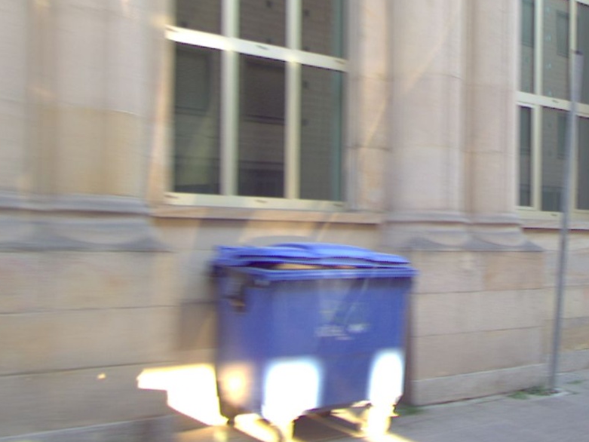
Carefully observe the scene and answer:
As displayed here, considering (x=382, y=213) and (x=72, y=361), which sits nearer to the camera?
(x=72, y=361)

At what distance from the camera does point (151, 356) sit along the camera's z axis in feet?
16.6

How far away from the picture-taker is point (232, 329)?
221 inches

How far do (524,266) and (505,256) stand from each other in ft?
0.88

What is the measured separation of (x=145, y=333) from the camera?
5.06 m

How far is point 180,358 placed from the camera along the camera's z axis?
5594 millimetres

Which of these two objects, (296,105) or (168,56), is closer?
(168,56)

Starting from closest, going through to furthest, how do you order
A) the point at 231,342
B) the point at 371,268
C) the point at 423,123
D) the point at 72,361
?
the point at 72,361 → the point at 371,268 → the point at 231,342 → the point at 423,123

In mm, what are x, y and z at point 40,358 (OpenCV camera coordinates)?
(-1509, 805, 4745)

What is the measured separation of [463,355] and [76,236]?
334 cm

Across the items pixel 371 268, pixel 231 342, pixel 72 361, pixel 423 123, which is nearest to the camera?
pixel 72 361

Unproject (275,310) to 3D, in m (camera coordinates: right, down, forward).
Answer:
(-0.11, 0.56, 4.92)

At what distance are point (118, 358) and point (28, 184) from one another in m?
1.19

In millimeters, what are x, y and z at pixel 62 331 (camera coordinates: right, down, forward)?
(-1400, 657, 4809)

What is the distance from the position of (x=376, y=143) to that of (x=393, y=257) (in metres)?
1.70

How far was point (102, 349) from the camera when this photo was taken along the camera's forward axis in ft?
16.2

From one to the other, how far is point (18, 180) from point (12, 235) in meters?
0.36

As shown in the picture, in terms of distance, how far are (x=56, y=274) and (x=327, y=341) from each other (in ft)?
5.72

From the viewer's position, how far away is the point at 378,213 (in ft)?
21.6

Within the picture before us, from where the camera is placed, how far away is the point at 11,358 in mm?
4679

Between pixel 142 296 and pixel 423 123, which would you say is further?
pixel 423 123

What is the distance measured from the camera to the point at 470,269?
648 cm

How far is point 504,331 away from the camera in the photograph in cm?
665
